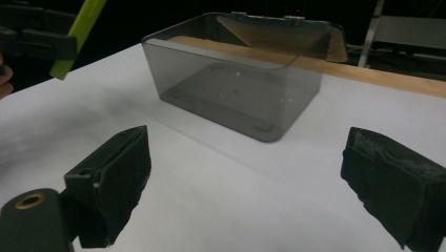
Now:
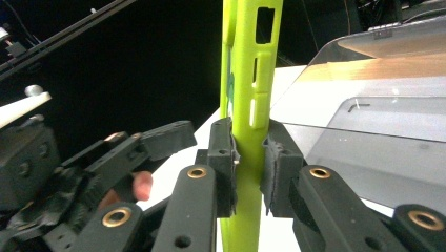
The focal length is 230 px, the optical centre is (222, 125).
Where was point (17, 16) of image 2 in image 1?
out of view
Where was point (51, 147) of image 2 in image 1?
out of view
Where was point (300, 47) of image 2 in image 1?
hidden
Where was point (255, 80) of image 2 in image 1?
out of view
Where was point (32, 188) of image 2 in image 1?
out of view
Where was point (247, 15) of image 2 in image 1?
out of view
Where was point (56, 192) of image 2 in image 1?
out of view
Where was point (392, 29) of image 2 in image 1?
[242, 16]
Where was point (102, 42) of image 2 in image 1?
out of view
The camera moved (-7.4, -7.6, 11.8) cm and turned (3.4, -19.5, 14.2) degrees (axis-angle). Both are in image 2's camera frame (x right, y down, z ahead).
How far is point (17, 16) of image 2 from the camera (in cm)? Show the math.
Match in image 1: out of view, so can't triangulate
Estimated depth ≈ 78.3 cm
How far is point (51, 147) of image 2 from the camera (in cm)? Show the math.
Match in image 1: out of view, so can't triangulate
Estimated depth ≈ 15.2 cm
